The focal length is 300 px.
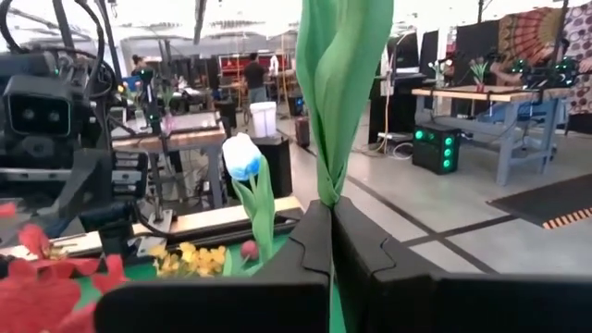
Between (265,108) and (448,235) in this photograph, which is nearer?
(448,235)

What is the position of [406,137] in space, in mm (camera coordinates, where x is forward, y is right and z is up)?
(3859, 1447, 343)

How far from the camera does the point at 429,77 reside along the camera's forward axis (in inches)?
136.47

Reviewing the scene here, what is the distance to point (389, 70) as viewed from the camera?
3.79m

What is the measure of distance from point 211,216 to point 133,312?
0.73m

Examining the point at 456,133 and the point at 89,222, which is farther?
the point at 456,133

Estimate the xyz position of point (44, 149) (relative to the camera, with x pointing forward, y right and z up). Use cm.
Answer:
(27.8, -23.5, 1.4)

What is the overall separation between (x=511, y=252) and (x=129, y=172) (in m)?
2.18

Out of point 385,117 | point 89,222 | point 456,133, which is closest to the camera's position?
point 89,222

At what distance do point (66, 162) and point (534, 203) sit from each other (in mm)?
2972

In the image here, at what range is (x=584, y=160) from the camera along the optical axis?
314.2 centimetres

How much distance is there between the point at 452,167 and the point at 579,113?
211.1 centimetres

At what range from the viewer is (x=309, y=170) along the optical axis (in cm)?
352.0

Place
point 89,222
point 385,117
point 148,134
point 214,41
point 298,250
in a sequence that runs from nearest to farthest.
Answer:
point 298,250
point 89,222
point 148,134
point 385,117
point 214,41

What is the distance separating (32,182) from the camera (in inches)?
10.82

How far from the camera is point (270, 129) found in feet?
15.05

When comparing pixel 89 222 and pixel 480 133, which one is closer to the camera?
pixel 89 222

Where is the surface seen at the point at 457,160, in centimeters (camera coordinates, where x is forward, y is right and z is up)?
(312.6, 171.2, 3.6)

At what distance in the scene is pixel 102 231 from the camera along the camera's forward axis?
540mm

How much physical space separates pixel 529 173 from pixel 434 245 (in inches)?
69.77

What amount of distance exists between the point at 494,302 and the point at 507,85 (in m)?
3.60

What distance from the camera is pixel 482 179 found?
2.88 m

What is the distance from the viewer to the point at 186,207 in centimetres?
240.2
